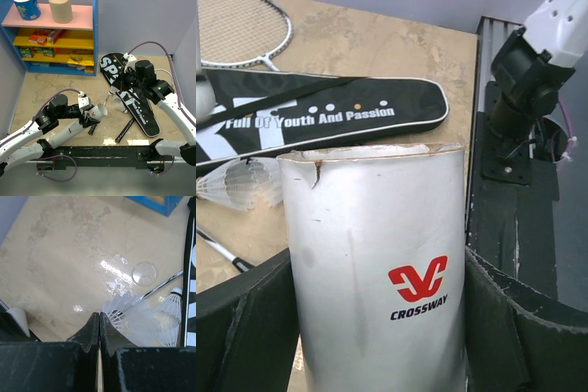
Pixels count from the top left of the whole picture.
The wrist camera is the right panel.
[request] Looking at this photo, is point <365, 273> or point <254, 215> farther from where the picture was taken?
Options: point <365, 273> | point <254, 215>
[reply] point <254, 215>
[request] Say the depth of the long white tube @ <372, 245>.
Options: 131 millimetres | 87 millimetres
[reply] 87 millimetres
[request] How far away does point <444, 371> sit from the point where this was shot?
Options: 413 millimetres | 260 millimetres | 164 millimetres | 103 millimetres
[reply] 103 millimetres
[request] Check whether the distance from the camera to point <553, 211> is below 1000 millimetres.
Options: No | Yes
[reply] Yes
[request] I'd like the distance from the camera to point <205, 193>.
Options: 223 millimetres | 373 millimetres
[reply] 373 millimetres
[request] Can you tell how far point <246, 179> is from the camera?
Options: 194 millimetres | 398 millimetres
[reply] 398 millimetres
